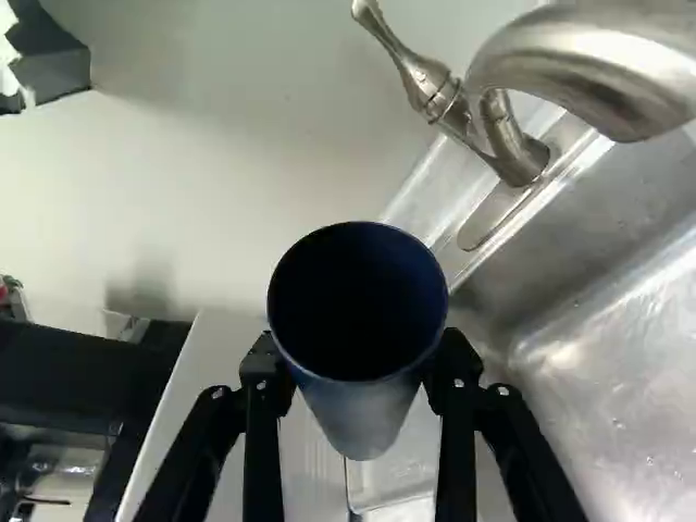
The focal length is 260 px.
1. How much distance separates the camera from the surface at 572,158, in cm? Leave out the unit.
28.5
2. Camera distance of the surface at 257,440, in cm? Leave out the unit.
9.9
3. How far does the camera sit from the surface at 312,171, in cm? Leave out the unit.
40.9
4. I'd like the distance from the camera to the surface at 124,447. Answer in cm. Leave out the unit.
33.3
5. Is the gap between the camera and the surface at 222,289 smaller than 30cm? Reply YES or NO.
NO
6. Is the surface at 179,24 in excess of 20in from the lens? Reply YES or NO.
NO
